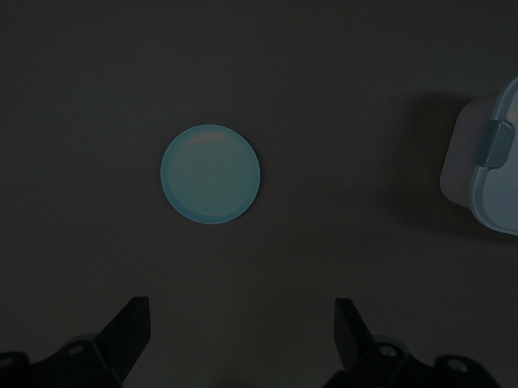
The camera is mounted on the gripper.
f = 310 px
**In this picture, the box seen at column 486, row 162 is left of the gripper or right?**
right

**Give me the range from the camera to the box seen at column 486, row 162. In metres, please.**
0.435

